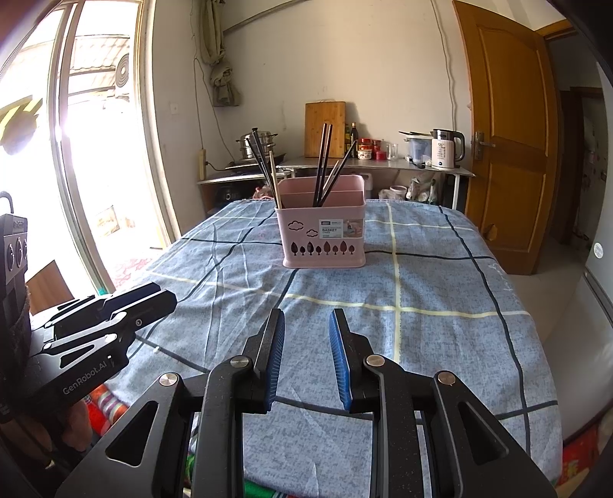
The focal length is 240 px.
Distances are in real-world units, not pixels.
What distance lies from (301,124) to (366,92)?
0.563 meters

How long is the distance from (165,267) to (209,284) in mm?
160

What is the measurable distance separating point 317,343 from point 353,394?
0.210 metres

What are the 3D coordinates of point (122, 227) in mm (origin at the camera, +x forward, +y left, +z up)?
(3114, 3096, 501)

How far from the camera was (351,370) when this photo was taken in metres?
0.073

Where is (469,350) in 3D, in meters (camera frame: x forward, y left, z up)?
(0.214, -0.196, -0.111)

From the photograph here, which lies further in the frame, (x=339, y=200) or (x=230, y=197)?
(x=230, y=197)

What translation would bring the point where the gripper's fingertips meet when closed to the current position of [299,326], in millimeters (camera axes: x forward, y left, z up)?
(164, 9, -52)

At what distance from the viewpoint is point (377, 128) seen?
147.5 cm

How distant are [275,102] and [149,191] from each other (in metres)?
1.168

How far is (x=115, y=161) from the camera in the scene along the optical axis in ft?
6.374

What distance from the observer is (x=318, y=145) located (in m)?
1.612

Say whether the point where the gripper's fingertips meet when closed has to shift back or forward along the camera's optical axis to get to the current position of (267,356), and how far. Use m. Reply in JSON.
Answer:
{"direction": "back", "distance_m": 0.047}

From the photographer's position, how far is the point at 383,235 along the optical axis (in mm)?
484

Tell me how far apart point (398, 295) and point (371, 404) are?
278 mm

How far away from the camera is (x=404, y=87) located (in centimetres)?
125.3

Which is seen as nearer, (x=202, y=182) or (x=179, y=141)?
(x=179, y=141)

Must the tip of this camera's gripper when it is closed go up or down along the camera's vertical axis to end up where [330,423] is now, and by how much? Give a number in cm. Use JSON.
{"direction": "down", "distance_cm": 11.7}

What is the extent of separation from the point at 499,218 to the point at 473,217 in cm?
21.4

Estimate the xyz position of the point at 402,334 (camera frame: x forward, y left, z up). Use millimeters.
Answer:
(258, -118, -94)

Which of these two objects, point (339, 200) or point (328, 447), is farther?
point (339, 200)

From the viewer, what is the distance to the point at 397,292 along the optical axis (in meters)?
0.326

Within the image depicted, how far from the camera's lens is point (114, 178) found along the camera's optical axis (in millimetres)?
2253

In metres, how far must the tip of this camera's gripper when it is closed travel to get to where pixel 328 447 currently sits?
0.134

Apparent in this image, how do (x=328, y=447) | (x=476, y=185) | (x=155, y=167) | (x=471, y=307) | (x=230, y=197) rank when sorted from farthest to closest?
(x=230, y=197) > (x=155, y=167) > (x=476, y=185) > (x=471, y=307) > (x=328, y=447)

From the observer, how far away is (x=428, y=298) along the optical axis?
0.303 m

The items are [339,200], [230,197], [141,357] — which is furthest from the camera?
[230,197]
